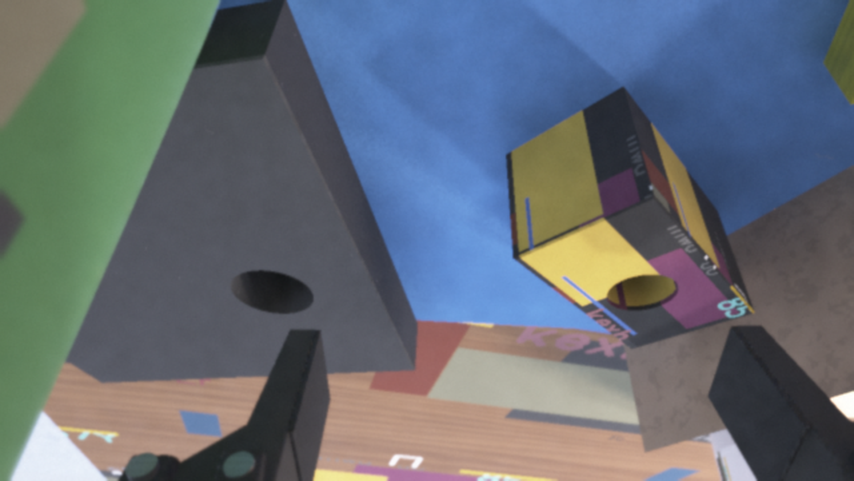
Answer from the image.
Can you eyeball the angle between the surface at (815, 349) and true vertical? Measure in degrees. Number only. 0
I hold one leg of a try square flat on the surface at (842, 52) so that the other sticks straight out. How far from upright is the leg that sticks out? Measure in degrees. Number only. 90
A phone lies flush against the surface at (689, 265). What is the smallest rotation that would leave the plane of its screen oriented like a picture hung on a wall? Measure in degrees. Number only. 90
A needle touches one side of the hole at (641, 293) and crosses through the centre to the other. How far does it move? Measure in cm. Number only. 1.7
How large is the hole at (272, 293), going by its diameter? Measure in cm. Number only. 2.6
